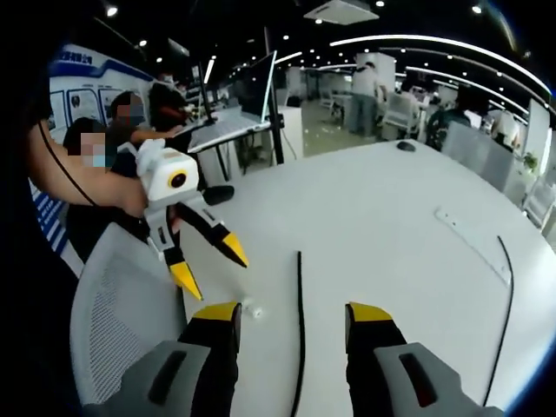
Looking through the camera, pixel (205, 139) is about 503 mm away.
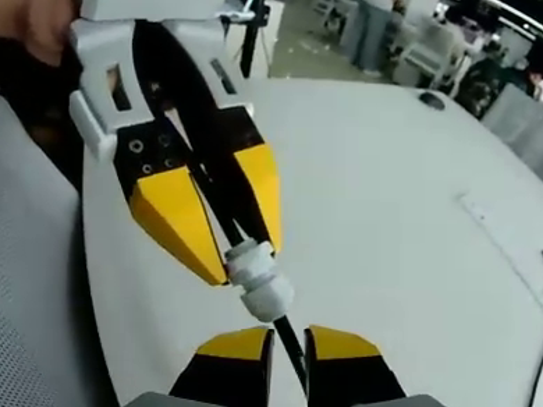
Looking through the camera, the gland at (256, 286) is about 108 mm away.
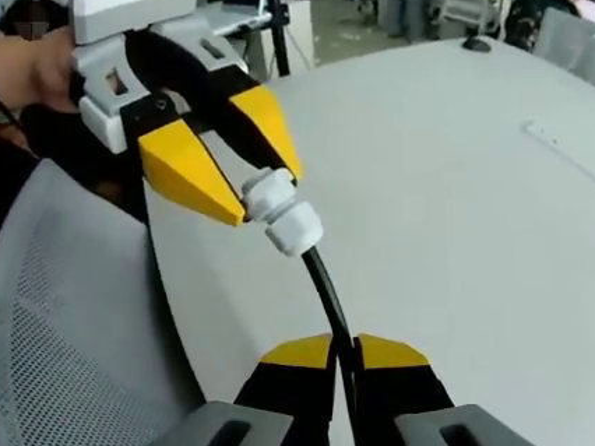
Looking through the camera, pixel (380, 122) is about 428 mm away.
